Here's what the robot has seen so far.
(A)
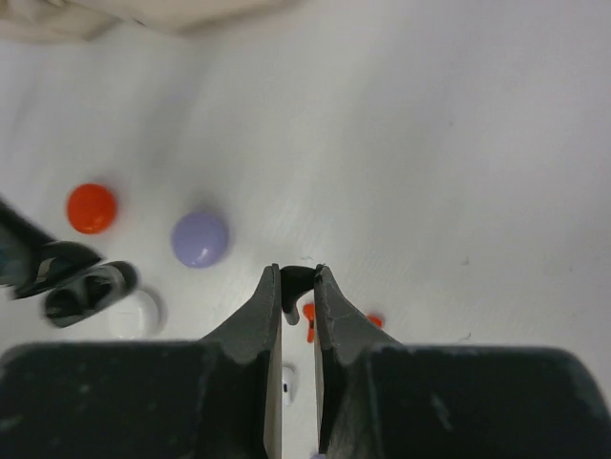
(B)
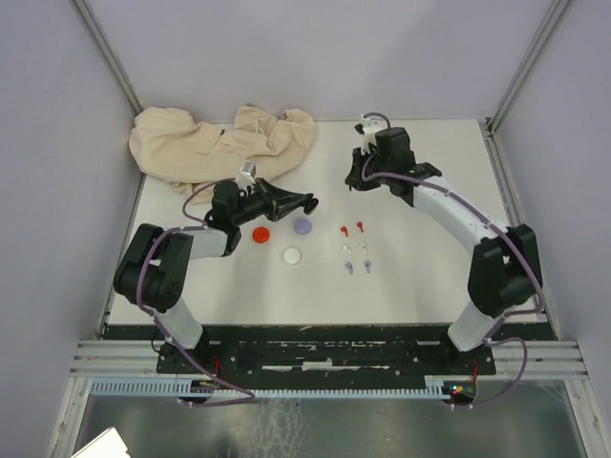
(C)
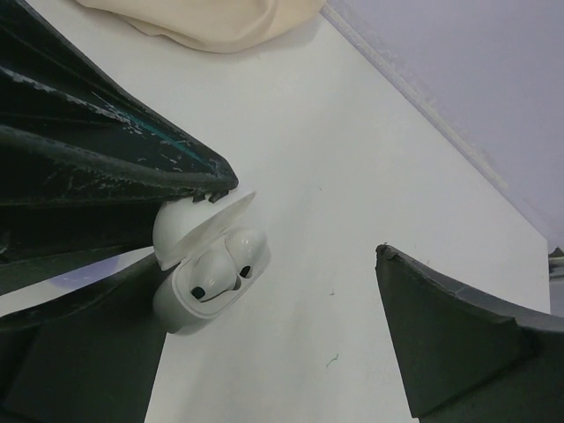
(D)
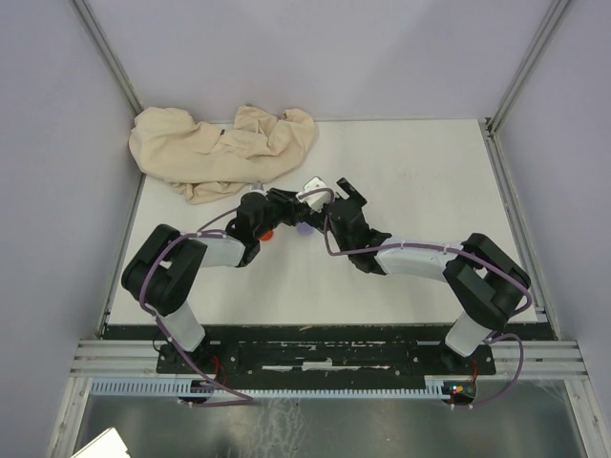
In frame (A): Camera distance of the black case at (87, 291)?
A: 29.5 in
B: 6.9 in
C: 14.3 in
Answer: B
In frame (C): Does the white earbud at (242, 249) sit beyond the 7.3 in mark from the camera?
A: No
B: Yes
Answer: A
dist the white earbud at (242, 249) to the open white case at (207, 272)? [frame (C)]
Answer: 0.7 in
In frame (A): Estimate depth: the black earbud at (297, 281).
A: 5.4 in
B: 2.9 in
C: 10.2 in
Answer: A
